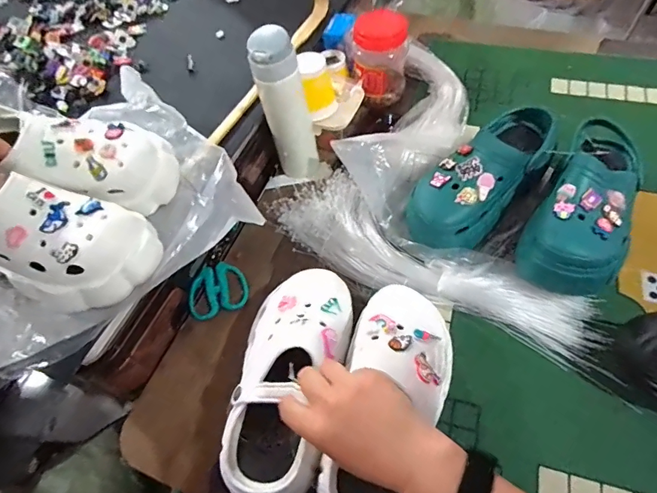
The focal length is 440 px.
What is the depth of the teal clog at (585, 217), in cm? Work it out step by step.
Endpoints: (623, 130), (544, 289)
True size ≈ 23.3 cm
Size in pixels = √((623 − 544)² + (289 − 130)²) = 178 px
Depth = focal length × true size / size in pixels = 440 × 23.3 / 178 = 57.6 cm
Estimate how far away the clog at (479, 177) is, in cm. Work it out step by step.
Endpoints: (534, 107), (422, 244)
True size ≈ 24.6 cm
Size in pixels = √((534 − 422)² + (244 − 107)²) = 177 px
Depth = focal length × true size / size in pixels = 440 × 24.6 / 177 = 61.2 cm
